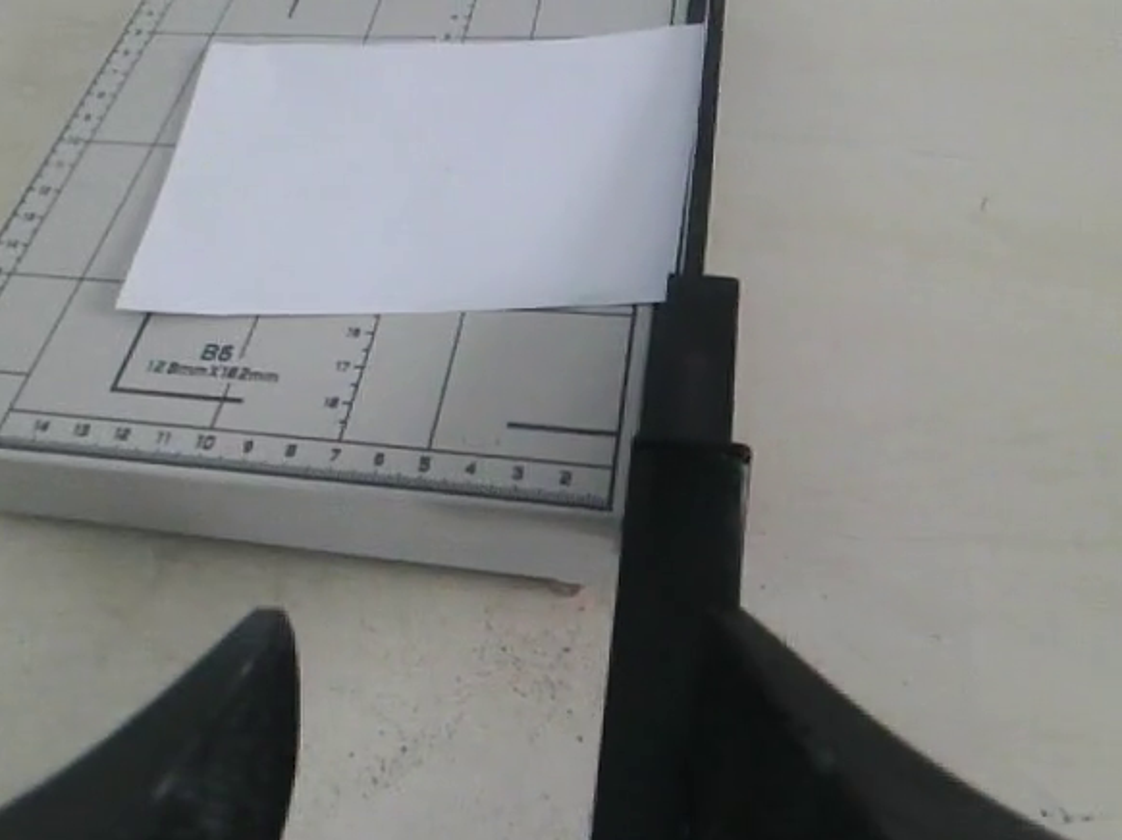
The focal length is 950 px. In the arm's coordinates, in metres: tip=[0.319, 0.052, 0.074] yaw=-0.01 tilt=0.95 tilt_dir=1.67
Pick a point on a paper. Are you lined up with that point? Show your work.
Paper: at (409, 174)
Going straight down, the gripper lands at: (553, 817)
Offset right in the image ≈ -0.032 m
Offset up in the image ≈ 0.151 m
Image right, in the arm's axes = (cos(yaw), sin(yaw)) = (cos(-0.01), sin(-0.01)) = (1.000, -0.010)
Image up, in the arm's axes = (-sin(yaw), cos(yaw)) = (0.010, 1.000)
Move = offset right × image right + offset up × image up = -0.032 × (1.000, -0.010) + 0.151 × (0.010, 1.000) = (-0.030, 0.151) m
New position = tip + move = (0.319, 0.052) + (-0.030, 0.151) = (0.289, 0.203) m
Distance to move = √((-0.030)² + 0.151²) = 0.154 m
Lined up (within 0.02 m)? 0.154 ≥ 0.02, so no
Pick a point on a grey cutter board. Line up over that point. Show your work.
Grey cutter board: at (459, 442)
Going straight down, the gripper lands at: (553, 817)
Offset right in the image ≈ -0.015 m
Offset up in the image ≈ 0.067 m
Image right, in the arm's axes = (cos(yaw), sin(yaw)) = (cos(-0.01), sin(-0.01)) = (1.000, -0.010)
Image up, in the arm's axes = (-sin(yaw), cos(yaw)) = (0.010, 1.000)
Move = offset right × image right + offset up × image up = -0.015 × (1.000, -0.010) + 0.067 × (0.010, 1.000) = (-0.014, 0.067) m
New position = tip + move = (0.319, 0.052) + (-0.014, 0.067) = (0.305, 0.119) m
Distance to move = √((-0.014)² + 0.067²) = 0.068 m
Lined up before moving (within 0.02 m)? 0.068 ≥ 0.02, so no
